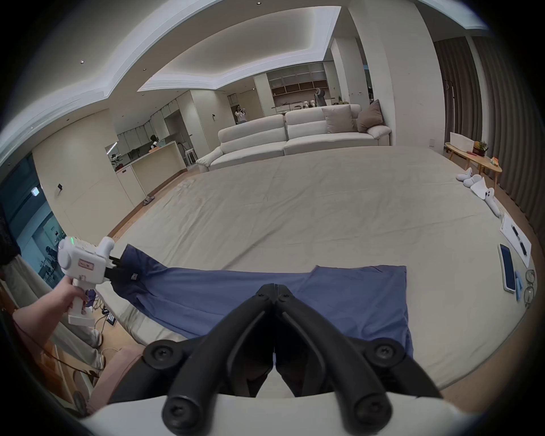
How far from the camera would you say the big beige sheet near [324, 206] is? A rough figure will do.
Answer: 47 centimeters
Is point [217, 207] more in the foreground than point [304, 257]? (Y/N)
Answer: N
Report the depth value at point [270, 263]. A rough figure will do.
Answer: 35 centimeters
